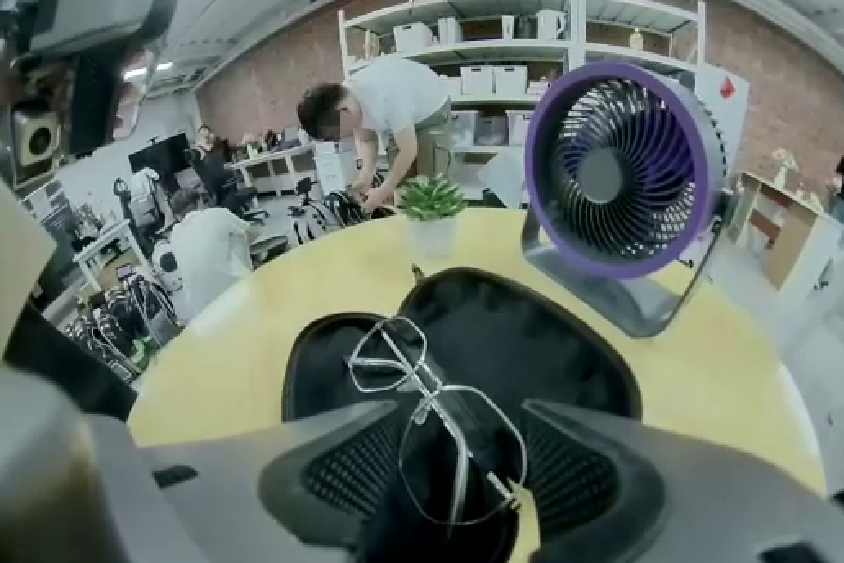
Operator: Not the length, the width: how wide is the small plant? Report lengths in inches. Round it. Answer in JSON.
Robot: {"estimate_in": 3}
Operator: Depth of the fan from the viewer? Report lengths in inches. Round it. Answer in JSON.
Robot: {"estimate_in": 6}
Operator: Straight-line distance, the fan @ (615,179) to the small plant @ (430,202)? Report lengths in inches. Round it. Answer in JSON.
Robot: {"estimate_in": 6}
